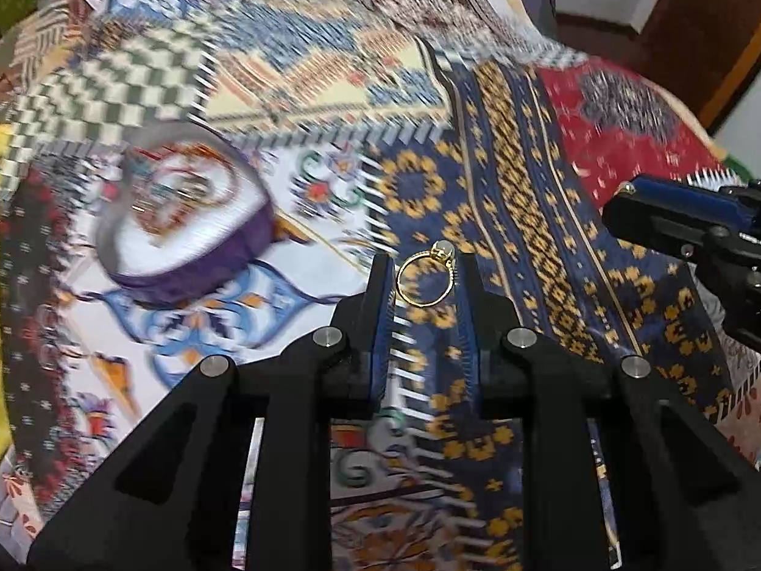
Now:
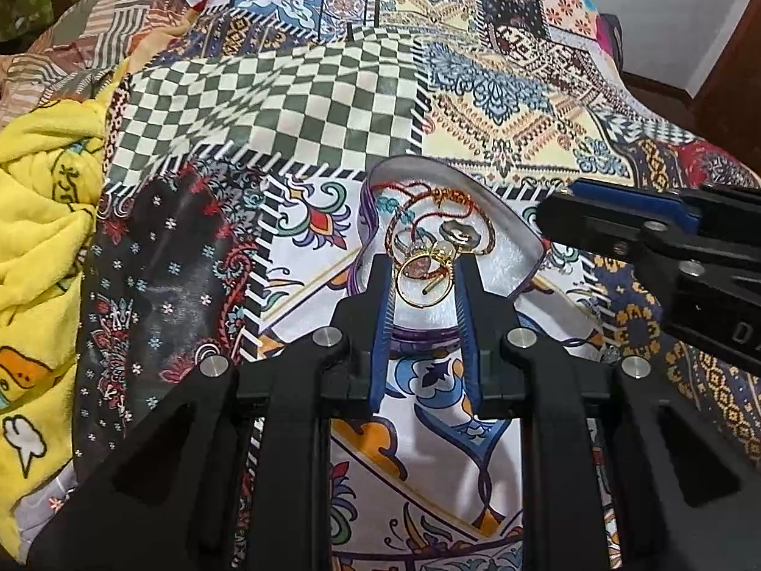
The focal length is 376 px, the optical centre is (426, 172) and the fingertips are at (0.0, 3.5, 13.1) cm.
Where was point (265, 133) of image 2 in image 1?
[77, 125]
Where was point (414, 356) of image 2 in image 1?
[162, 306]
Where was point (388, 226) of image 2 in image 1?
[135, 187]
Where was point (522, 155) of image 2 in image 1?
[300, 99]
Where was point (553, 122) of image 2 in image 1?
[349, 60]
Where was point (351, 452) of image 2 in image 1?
[110, 390]
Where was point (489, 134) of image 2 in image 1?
[267, 84]
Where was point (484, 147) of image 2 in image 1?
[258, 97]
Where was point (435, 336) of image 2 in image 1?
[154, 281]
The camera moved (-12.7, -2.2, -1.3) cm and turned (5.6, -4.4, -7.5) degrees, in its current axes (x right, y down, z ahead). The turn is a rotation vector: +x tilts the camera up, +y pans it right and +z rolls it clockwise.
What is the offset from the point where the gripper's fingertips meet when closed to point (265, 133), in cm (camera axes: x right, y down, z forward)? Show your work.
Match in image 1: (77, 125)
Lens distortion: too large to triangulate
Depth by eye ~ 20.4 cm
Right of the camera ~ -9.4 cm
Down from the camera ~ -2.2 cm
Offset = (right, down, depth) - fingertips = (-9.4, -2.2, 20.4) - (0.0, 3.5, 13.1) = (-9.4, -5.7, 7.3) cm
If I closed now, would that point be between the fingertips? no
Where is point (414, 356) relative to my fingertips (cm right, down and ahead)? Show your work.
Match in image 1: (162, 306)
Lens distortion: too large to triangulate
Depth by eye ~ 16.3 cm
Right of the camera ~ -0.6 cm
Down from the camera ~ 8.7 cm
Offset = (right, down, depth) - fingertips = (-0.6, 8.7, 16.3) - (0.0, 3.5, 13.1) = (-0.6, 5.2, 3.2) cm
If I closed now, would that point be between the fingertips? no
